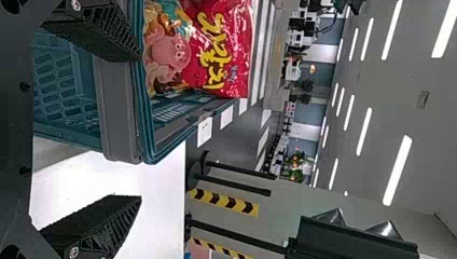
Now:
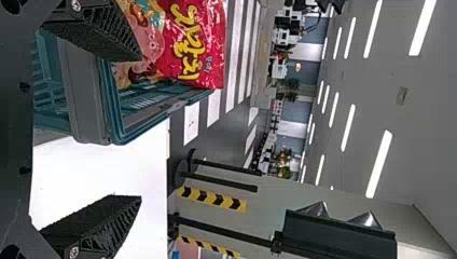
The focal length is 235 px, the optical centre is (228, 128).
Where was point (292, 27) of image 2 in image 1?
[307, 28]
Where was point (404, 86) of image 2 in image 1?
[427, 90]
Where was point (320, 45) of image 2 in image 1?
[335, 47]
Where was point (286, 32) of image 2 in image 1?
[300, 34]
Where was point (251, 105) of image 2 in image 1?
[264, 107]
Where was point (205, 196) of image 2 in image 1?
[218, 199]
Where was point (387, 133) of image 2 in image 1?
[406, 138]
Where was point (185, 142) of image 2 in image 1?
[199, 145]
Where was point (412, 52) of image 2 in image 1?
[435, 54]
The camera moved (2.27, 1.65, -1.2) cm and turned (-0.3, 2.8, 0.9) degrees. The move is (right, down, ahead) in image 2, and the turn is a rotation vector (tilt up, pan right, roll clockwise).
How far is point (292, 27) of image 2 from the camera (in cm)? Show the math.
Match in image 1: (307, 28)
Lens distortion: small
Corrected for the turn = (307, 28) rotated by (0.3, -2.8, -0.9) degrees = (293, 27)
Parallax in x = 293 - 292 = 1 px, too small to triangulate
Depth by eye ~ 871.5 cm
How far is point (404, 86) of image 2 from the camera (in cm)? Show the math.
Match in image 1: (427, 90)
Lens distortion: small
Corrected for the turn = (427, 90) rotated by (0.3, -2.8, -0.9) degrees = (408, 87)
Parallax in x = 408 - 404 = 4 px, too small to triangulate
Depth by eye ~ 345.4 cm
